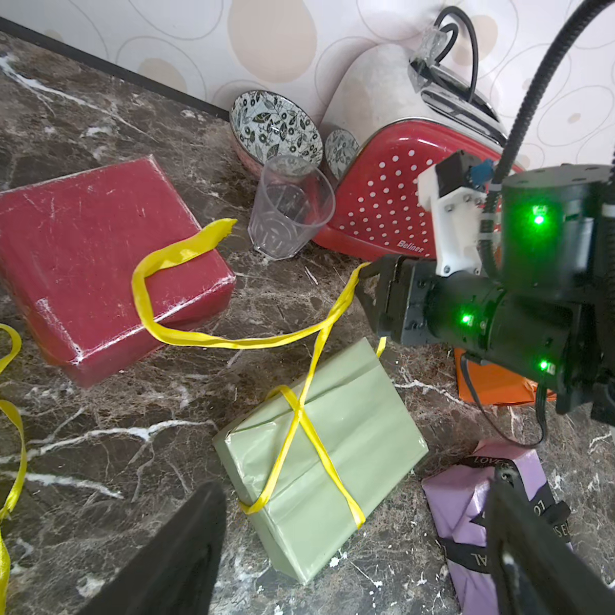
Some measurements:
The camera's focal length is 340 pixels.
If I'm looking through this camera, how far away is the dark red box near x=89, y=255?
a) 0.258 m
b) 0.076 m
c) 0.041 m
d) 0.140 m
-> a) 0.258 m
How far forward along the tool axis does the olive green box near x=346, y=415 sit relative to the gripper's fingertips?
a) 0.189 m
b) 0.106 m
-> a) 0.189 m
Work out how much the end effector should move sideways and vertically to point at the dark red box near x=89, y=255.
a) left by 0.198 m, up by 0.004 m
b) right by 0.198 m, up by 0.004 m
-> a) left by 0.198 m, up by 0.004 m
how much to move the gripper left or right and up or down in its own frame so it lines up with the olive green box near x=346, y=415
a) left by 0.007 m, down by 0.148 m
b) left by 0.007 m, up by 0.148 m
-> a) left by 0.007 m, down by 0.148 m
